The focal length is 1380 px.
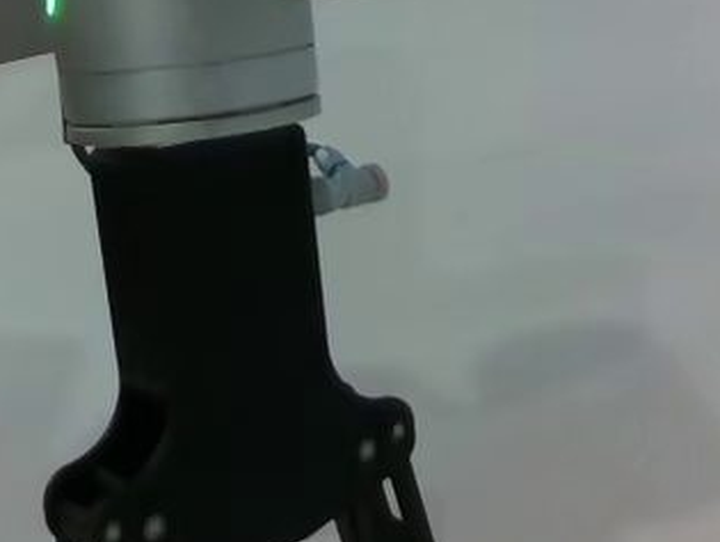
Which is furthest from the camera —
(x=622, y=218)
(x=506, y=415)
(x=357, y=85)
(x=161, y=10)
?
(x=357, y=85)

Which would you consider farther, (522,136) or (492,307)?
(522,136)

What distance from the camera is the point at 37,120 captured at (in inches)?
27.69

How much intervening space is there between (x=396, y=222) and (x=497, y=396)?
0.123 meters

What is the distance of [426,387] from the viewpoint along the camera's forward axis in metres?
0.505

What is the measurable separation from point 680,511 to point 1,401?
245mm

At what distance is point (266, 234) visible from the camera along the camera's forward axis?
25.8cm

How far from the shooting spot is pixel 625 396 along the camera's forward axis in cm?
49.3

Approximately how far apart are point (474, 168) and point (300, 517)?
1.212 feet

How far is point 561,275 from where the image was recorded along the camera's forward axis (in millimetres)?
556

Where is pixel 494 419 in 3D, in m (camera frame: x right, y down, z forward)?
(0.047, 0.052, 0.488)

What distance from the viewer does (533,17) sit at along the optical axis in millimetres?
760

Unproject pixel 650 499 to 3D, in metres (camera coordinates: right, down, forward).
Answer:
(0.092, 0.073, 0.452)

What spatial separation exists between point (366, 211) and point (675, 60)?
195 millimetres

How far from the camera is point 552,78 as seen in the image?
2.289 ft

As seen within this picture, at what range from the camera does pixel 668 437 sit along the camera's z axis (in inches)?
18.71

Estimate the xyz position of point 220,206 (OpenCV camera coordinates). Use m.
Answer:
(-0.025, -0.012, 0.251)

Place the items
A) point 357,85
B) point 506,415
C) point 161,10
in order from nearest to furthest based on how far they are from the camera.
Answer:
point 161,10 → point 506,415 → point 357,85

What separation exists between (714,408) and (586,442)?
0.047 metres

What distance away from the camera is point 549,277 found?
0.556 meters

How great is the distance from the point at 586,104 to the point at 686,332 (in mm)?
182

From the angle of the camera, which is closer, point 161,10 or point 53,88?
point 161,10

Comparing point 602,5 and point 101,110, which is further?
point 602,5
